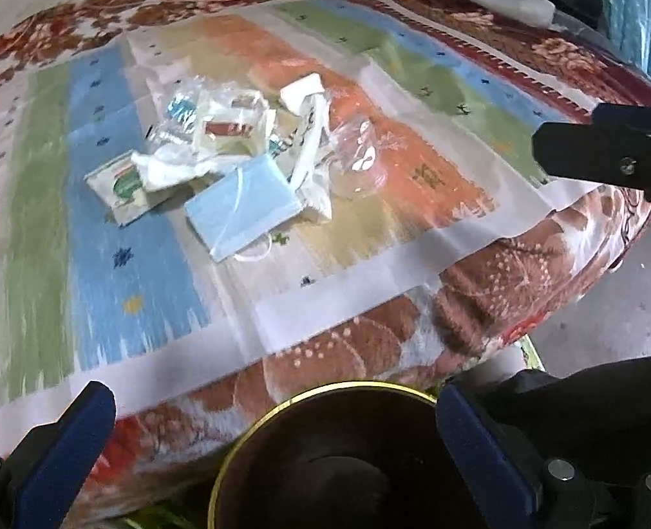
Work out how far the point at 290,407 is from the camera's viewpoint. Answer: approximately 315 millimetres
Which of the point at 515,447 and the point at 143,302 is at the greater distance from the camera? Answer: the point at 143,302
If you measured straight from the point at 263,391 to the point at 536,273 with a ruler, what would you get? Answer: approximately 307 millimetres
